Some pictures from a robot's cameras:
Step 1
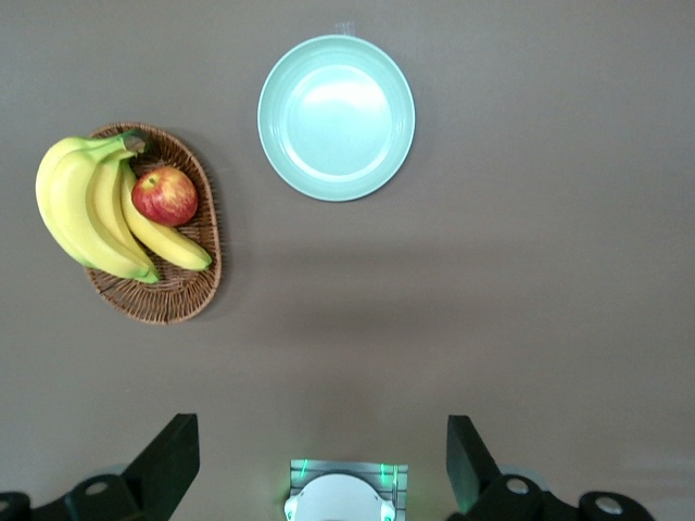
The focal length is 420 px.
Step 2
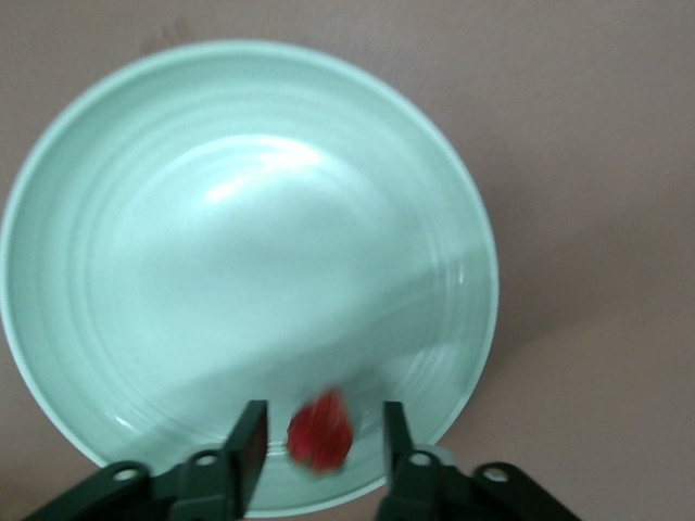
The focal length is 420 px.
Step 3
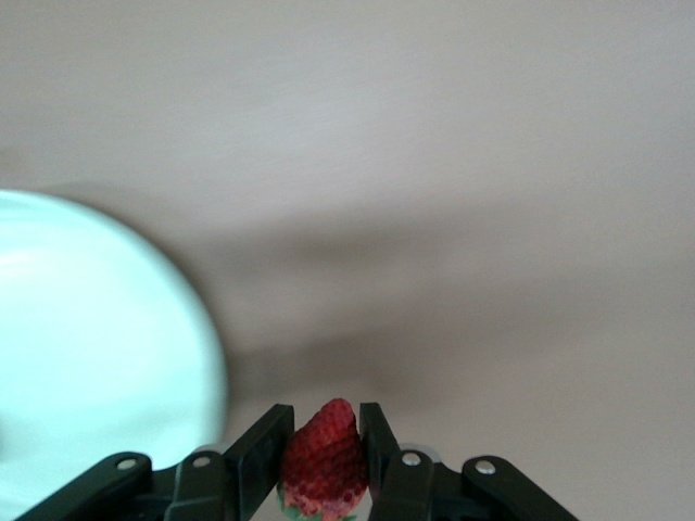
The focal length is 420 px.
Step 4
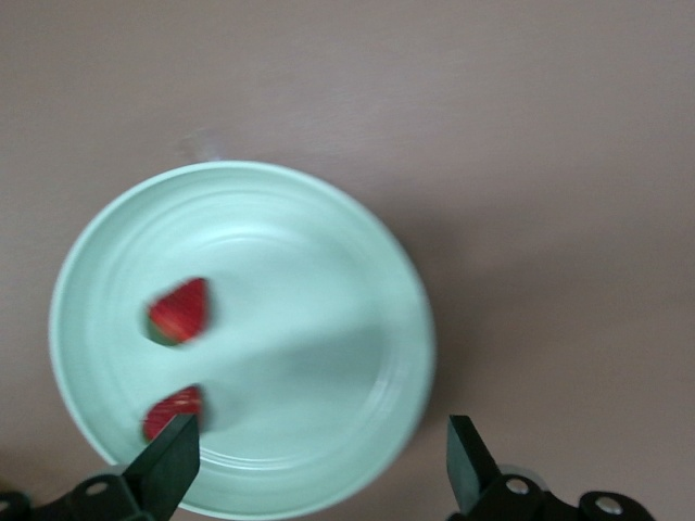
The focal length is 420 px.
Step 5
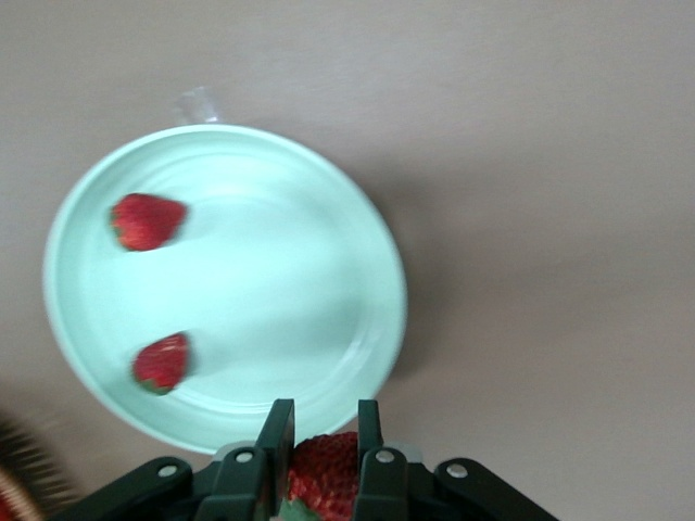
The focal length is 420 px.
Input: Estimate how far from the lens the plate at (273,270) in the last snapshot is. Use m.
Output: ~0.248 m
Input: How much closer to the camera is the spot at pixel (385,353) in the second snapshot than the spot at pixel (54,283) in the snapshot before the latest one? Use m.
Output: 0.044 m
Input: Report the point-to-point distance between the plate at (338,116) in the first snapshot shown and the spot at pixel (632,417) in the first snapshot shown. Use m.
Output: ~0.623 m
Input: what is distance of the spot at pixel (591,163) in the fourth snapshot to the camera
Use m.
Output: ~0.221 m
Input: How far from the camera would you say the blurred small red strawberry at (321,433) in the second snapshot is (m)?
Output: ~0.177 m
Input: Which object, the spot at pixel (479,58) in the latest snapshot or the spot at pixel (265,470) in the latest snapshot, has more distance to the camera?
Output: the spot at pixel (479,58) in the latest snapshot
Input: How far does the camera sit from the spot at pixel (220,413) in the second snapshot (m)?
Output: ~0.196 m
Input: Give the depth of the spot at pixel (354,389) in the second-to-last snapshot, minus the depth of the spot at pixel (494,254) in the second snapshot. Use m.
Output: 0.068 m
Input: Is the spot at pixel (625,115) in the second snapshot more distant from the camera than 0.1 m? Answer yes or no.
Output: yes
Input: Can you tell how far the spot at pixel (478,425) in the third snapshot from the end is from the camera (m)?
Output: ~0.257 m
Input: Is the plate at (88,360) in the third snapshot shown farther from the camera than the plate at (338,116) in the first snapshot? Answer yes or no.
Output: no
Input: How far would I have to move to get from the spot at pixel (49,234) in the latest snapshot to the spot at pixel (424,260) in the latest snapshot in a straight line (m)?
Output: ~0.224 m
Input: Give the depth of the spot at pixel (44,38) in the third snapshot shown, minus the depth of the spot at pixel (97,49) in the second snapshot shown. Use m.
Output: 0.033 m
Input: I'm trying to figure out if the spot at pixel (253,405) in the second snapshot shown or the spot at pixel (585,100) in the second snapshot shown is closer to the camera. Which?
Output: the spot at pixel (253,405) in the second snapshot shown
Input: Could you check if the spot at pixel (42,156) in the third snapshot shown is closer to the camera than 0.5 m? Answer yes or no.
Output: yes
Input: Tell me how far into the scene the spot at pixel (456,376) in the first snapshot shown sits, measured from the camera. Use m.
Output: ~0.637 m
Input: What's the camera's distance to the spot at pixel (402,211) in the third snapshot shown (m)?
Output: ~0.231 m
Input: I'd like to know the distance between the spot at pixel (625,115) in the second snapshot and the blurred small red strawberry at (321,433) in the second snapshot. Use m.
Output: ~0.194 m
